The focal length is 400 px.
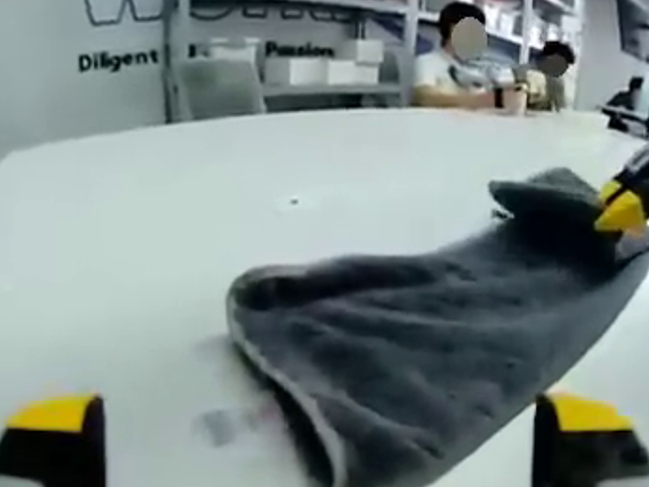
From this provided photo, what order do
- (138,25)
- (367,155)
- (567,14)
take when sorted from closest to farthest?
(367,155)
(138,25)
(567,14)

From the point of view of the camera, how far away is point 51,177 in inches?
21.43

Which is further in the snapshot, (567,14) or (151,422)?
(567,14)

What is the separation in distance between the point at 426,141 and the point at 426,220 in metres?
0.405

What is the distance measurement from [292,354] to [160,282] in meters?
0.149

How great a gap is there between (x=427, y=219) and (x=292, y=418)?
30.6 cm

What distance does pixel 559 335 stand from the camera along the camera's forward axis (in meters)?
0.251

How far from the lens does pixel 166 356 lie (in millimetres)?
244

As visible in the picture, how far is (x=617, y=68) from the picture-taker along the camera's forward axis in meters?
4.038

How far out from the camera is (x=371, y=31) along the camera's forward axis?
2808mm

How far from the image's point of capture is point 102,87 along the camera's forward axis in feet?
6.528

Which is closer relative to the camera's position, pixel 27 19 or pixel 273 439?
pixel 273 439

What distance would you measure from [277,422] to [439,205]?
36.1 cm

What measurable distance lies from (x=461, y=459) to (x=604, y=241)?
264 mm

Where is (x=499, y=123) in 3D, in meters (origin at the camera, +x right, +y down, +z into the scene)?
(0.535, -0.364, 1.090)

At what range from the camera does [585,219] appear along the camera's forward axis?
0.307 m

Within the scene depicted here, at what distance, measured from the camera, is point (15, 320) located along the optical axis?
250 mm

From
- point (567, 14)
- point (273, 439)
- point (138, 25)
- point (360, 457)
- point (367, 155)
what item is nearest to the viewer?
point (360, 457)

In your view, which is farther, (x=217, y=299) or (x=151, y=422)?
(x=217, y=299)

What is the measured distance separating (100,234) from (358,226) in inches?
11.25

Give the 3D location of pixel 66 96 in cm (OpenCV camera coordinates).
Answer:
(-153.8, -83.9, 186.9)

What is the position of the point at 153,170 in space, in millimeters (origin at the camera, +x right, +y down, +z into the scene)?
(-269, -112, 574)

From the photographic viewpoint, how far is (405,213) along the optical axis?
18.14 inches
